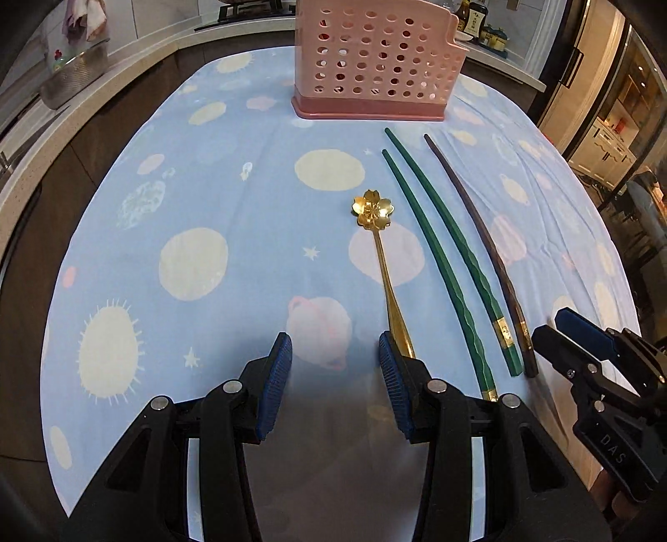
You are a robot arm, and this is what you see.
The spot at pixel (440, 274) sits 0.152m from the camera.
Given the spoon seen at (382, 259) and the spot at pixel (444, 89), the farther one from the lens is the spot at pixel (444, 89).
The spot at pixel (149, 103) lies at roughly 0.425m from the camera.
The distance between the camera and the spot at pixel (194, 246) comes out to 0.146m.
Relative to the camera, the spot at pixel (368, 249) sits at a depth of 0.156m.
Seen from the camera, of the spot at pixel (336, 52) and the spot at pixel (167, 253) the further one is the spot at pixel (336, 52).
